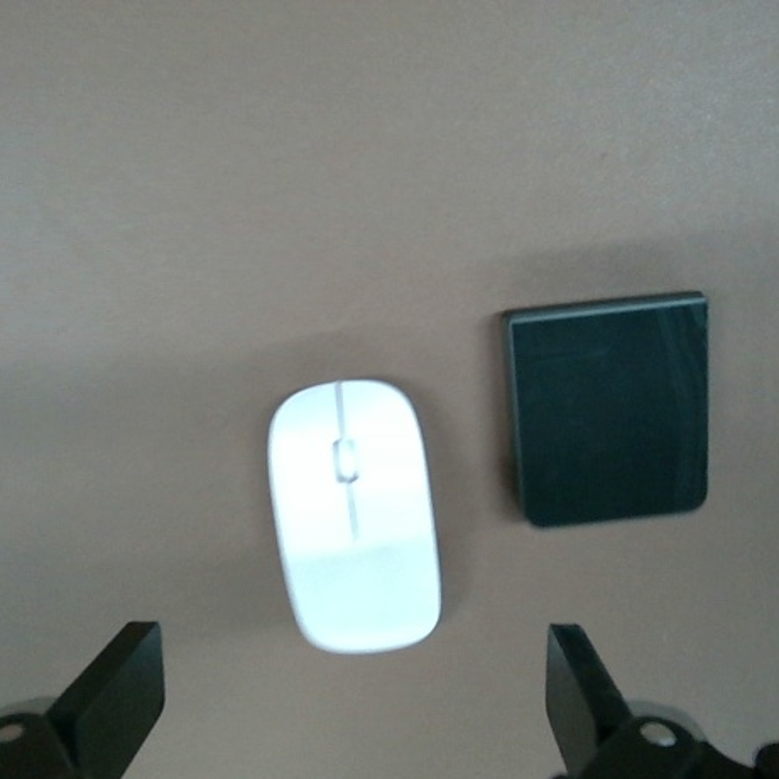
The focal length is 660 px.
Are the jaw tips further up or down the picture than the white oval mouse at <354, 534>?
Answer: down
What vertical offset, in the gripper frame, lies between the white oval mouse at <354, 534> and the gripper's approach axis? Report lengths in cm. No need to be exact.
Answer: up by 1
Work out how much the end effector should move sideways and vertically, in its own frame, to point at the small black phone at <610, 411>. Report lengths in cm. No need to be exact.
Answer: right by 9, up by 6
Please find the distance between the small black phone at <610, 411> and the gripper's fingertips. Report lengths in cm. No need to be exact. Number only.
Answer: 13
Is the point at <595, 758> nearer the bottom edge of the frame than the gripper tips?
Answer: yes
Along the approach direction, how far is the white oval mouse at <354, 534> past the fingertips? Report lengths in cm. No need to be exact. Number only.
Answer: 8
